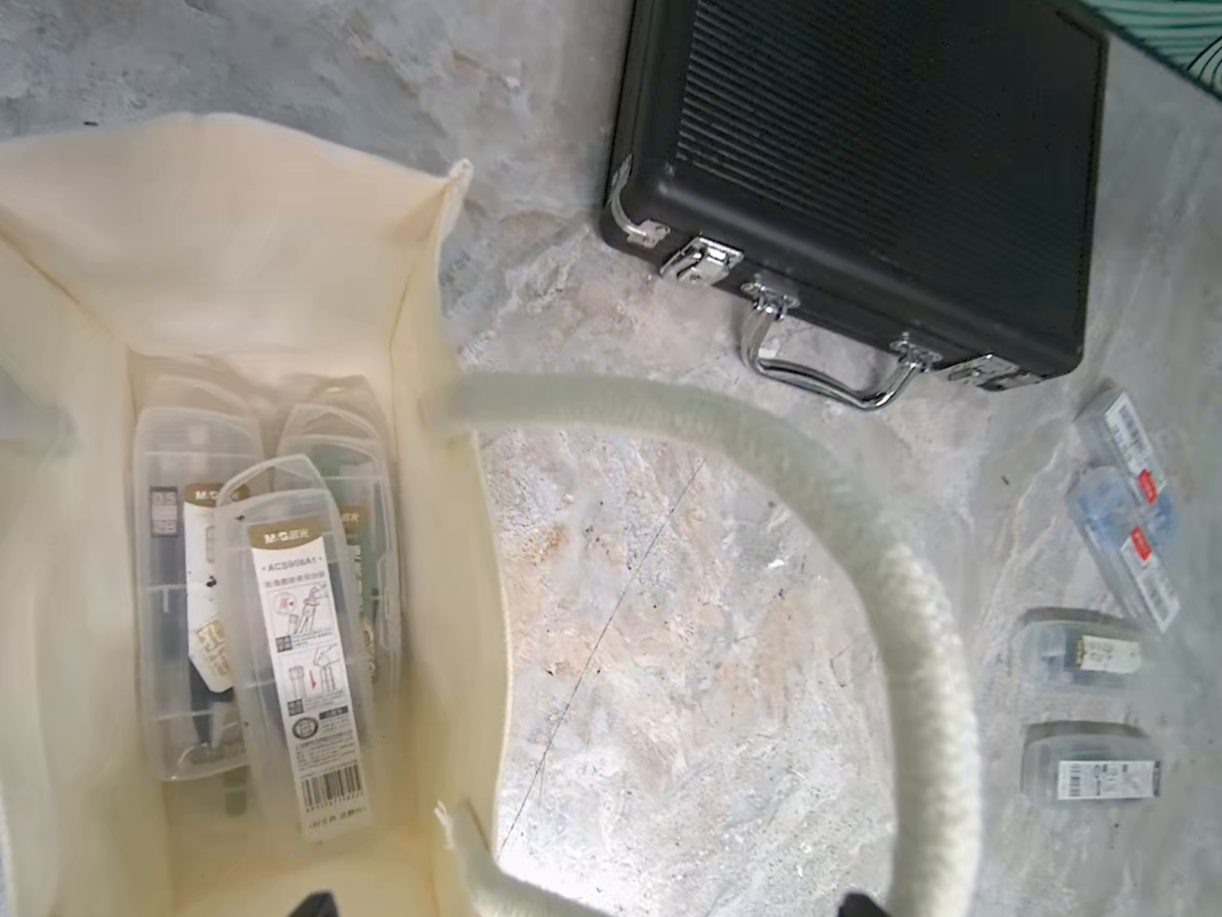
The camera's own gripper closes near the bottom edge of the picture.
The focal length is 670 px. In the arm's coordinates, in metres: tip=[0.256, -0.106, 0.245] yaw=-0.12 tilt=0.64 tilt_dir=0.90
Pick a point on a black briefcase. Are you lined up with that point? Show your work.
Black briefcase: pixel (853, 166)
Spot straight below the gripper: (415, 696)
Gap right in the picture: about 0.223 m
Gap up in the picture: about 0.250 m
Picture right, in the arm's axes = (cos(yaw), sin(yaw)) = (cos(-0.12), sin(-0.12)) = (0.993, -0.120)
Picture up, in the arm's axes = (-sin(yaw), cos(yaw)) = (0.120, 0.993)
Move = gap right * picture right + gap up * picture up = 0.223 * (0.993, -0.120) + 0.250 * (0.120, 0.993) = (0.251, 0.221) m
Target = tip + move = (0.256, -0.106) + (0.251, 0.221) = (0.507, 0.115) m
Length of the move = sqrt(0.251^2 + 0.221^2) = 0.334 m
Lined up (within 0.02 m)? 0.334 >= 0.02, so no
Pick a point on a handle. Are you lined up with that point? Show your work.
Handle: pixel (774, 298)
Spot straight below the gripper: (415, 696)
Gap right in the picture: about 0.192 m
Gap up in the picture: about 0.189 m
Picture right, in the arm's axes = (cos(yaw), sin(yaw)) = (cos(-0.12), sin(-0.12)) = (0.993, -0.120)
Picture up, in the arm's axes = (-sin(yaw), cos(yaw)) = (0.120, 0.993)
Move = gap right * picture right + gap up * picture up = 0.192 * (0.993, -0.120) + 0.189 * (0.120, 0.993) = (0.213, 0.165) m
Target = tip + move = (0.256, -0.106) + (0.213, 0.165) = (0.469, 0.059) m
Length of the move = sqrt(0.213^2 + 0.165^2) = 0.269 m
Lined up (within 0.02 m)? 0.269 >= 0.02, so no
